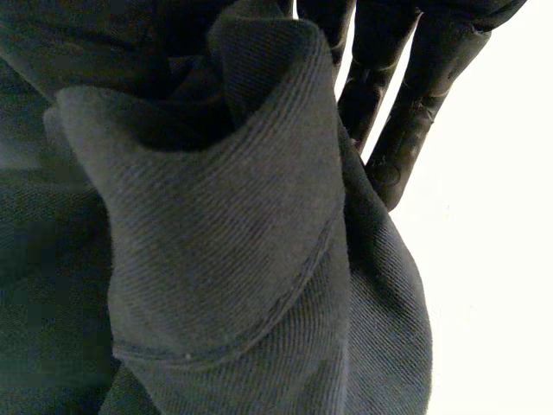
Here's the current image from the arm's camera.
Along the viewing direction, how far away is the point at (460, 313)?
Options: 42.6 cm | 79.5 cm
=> 42.6 cm
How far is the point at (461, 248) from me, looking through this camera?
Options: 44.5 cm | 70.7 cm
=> 44.5 cm
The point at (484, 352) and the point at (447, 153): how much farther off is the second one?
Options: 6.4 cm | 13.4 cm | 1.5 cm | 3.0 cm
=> 6.4 cm
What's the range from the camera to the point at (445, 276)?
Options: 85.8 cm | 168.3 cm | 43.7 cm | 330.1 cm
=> 43.7 cm
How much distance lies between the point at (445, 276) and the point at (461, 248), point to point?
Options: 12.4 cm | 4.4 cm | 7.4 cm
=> 4.4 cm
